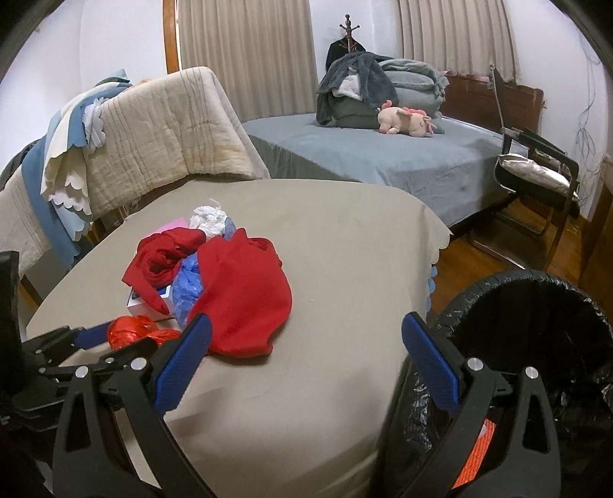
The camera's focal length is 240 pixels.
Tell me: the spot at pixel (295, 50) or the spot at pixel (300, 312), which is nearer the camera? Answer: the spot at pixel (300, 312)
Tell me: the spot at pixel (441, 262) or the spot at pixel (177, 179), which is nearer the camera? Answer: the spot at pixel (177, 179)
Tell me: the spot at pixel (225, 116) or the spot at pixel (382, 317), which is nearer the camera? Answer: the spot at pixel (382, 317)
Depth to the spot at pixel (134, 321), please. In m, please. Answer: 0.165 m
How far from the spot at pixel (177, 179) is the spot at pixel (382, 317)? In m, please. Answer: 0.552 m
